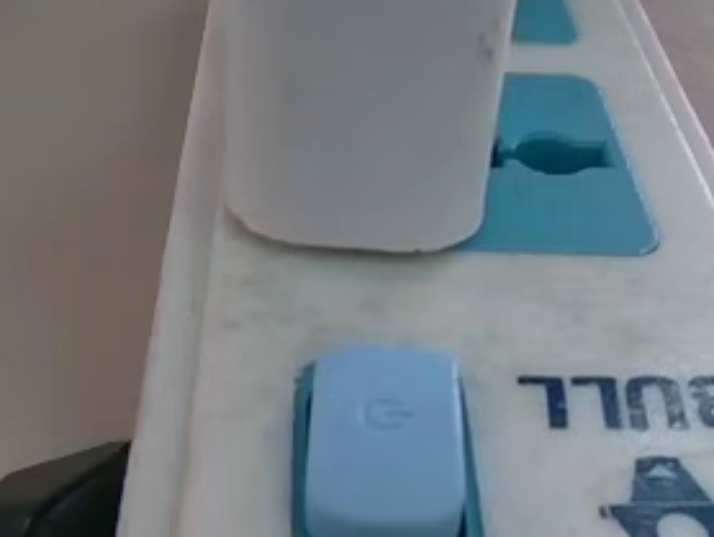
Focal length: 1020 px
Report the point-to-point distance between the surface at 258,75 and the surface at 481,158. No need to be exact.
2 cm
What depth would a depth sensor at the camera report for the surface at 319,122? No need to be exact.
9 cm
Tell me which of the surface at 258,75 and the surface at 645,47 sits nearer to the lens.
the surface at 258,75
Give me the depth of the surface at 481,158. No need to be exact.
9 cm
Tell me how much more distant the surface at 538,176 is than the surface at 669,486. No need to be exact.
3 cm
What distance is the surface at 707,191 from the camera at? No need to be exact.
11 cm
